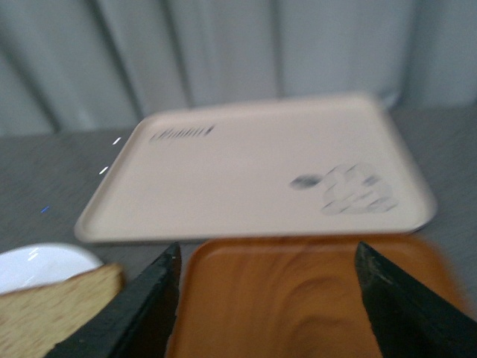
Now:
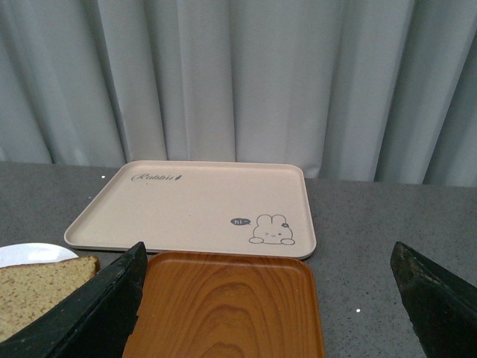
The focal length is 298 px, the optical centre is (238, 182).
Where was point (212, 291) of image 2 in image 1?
[291, 295]
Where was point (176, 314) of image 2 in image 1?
[245, 337]
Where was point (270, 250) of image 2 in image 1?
[359, 222]
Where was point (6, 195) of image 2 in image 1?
[7, 178]
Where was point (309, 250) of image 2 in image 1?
[421, 217]
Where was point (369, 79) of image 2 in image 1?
out of view
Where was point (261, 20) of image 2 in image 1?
out of view
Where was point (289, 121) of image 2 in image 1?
[356, 28]
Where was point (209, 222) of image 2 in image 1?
[262, 187]
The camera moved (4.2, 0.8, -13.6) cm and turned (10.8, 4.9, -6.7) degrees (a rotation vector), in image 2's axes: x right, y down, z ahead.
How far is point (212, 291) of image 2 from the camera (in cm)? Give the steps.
Same point in image 1: (291, 295)
Lens distortion: small
With the camera's turn undone = (291, 295) rotated by (-10.8, -4.9, 6.7) degrees = (251, 368)
Disparity in y = 368 - 291 = 77 px
Pixels from centre = 368 - 182 = 186 px
Depth = (focal length · move down - pixels from centre · move ahead) / disparity = (298 · 0.8 - 186 · (-13.6)) / 77 = (238.4 - (-2529.6)) / 77 = 2768 / 77 = 35.9 cm
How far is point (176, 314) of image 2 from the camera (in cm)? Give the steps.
Same point in image 1: (245, 337)
Lens distortion: small
With the camera's turn undone = (245, 337) rotated by (-10.8, -4.9, 6.7) degrees = (195, 416)
Disparity in y = 416 - 314 = 102 px
Pixels from centre = 416 - 182 = 234 px
Depth = (focal length · move down - pixels from centre · move ahead) / disparity = (298 · 0.8 - 234 · (-13.6)) / 102 = (238.4 - (-3182.4)) / 102 = 3420.8 / 102 = 33.5 cm
